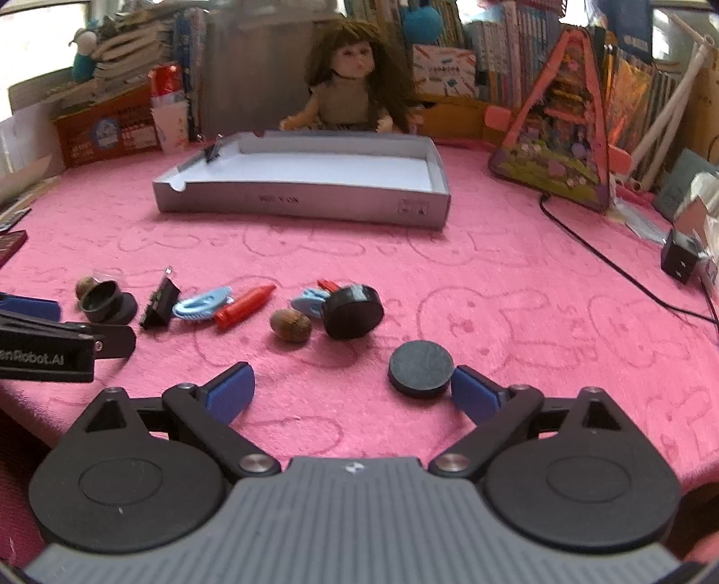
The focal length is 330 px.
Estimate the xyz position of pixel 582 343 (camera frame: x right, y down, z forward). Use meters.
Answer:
(0.151, 0.038, 0.185)

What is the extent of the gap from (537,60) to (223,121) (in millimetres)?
645

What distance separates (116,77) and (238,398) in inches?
30.11

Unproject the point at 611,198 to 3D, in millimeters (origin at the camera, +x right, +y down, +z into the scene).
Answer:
(378, -130, 378)

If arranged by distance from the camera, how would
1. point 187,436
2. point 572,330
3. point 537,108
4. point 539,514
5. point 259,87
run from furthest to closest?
1. point 259,87
2. point 537,108
3. point 572,330
4. point 187,436
5. point 539,514

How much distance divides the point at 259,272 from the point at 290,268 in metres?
0.023

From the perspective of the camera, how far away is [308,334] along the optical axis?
0.184 metres

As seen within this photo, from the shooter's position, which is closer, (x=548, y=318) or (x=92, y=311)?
(x=92, y=311)

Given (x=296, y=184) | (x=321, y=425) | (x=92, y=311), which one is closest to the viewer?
(x=321, y=425)

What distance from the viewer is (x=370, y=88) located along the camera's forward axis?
47.4 centimetres

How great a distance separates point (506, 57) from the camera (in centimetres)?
47.8

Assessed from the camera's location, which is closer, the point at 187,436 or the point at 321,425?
the point at 187,436

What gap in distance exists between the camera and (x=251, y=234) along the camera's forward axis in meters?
0.279

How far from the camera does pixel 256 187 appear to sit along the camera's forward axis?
28.8 cm

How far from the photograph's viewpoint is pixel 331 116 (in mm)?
508

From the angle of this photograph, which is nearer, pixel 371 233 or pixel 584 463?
pixel 584 463

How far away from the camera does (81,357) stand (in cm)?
11.1

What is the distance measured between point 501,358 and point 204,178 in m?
0.394

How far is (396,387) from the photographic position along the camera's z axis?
0.164 m

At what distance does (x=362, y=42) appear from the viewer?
16.44 inches

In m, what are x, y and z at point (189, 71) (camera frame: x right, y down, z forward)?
(-0.333, -0.432, 0.508)

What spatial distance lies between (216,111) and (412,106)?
0.383 meters

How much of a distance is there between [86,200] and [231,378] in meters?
0.481
